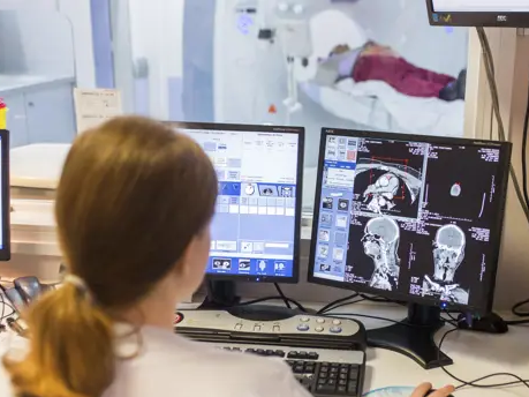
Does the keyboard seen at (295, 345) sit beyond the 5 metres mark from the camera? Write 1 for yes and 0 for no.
0
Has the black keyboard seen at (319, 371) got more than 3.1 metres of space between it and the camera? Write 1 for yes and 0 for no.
0
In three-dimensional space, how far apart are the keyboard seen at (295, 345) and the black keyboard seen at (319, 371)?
0.13 metres.
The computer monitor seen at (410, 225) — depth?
2.33 metres.
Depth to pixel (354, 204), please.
2.39 metres.
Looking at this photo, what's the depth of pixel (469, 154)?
2.27 metres.
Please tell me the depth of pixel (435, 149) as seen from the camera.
2.30 metres.
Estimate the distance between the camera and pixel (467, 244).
2.29 metres.
